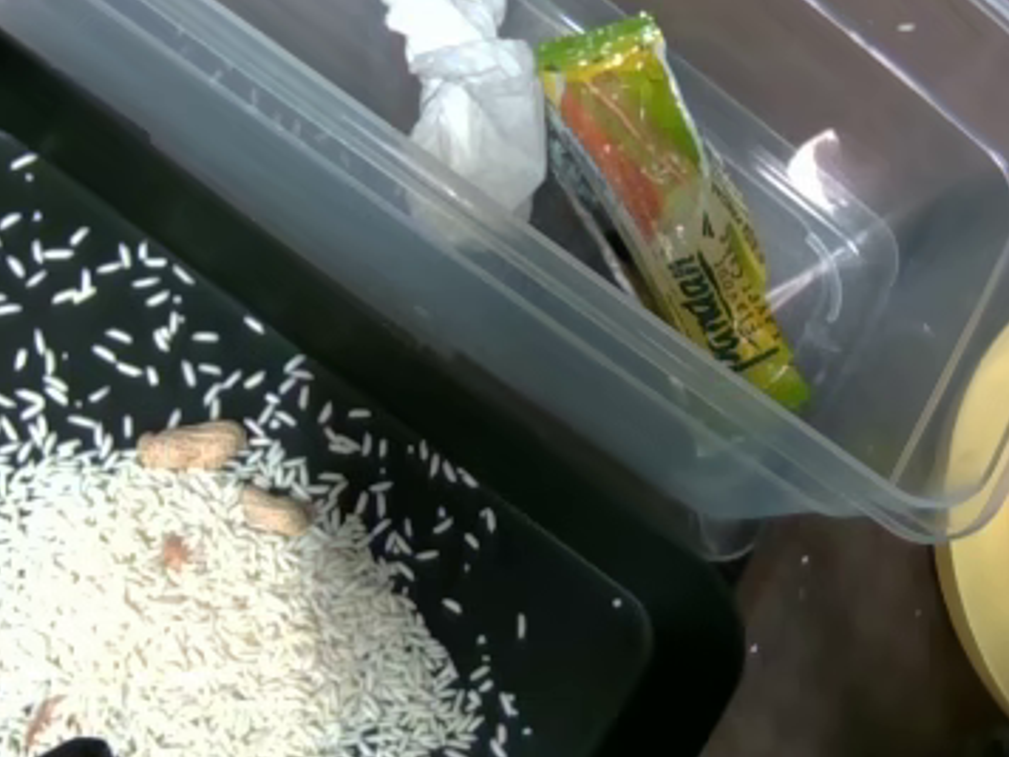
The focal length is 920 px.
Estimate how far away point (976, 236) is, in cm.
26.6
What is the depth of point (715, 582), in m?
0.249
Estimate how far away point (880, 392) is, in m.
0.266
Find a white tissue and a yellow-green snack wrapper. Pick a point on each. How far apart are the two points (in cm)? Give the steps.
White tissue: pixel (480, 129), depth ≈ 25.4 cm
Yellow-green snack wrapper: pixel (656, 188), depth ≈ 27.9 cm
Difference across the image ≈ 5.3 cm
Depth difference = 27.9 - 25.4 = 2.5 cm
Straight-line distance = √(difference across the image² + depth difference²) = √(5.3² + 2.5²) = 5.9 cm
